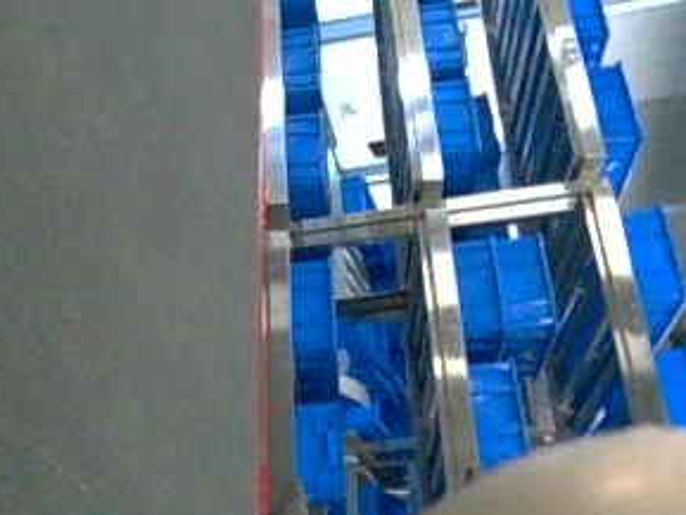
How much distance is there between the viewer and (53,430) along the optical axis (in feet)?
1.229

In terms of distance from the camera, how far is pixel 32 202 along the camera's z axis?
38.4 cm

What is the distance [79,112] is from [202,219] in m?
0.218

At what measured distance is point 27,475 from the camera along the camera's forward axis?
34.8cm

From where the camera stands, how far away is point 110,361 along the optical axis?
1.479 ft

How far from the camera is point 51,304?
39.0cm

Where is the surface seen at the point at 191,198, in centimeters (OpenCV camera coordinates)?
(-10.3, -4.0, 64.1)

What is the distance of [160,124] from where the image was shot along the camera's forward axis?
591 mm

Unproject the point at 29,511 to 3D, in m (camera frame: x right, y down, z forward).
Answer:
(-0.117, 0.095, 0.347)

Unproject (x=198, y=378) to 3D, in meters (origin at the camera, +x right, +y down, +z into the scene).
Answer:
(-0.093, 0.078, 0.606)

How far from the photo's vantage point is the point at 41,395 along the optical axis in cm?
36.8

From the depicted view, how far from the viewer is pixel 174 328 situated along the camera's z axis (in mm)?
565

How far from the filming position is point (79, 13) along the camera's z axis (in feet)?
1.547
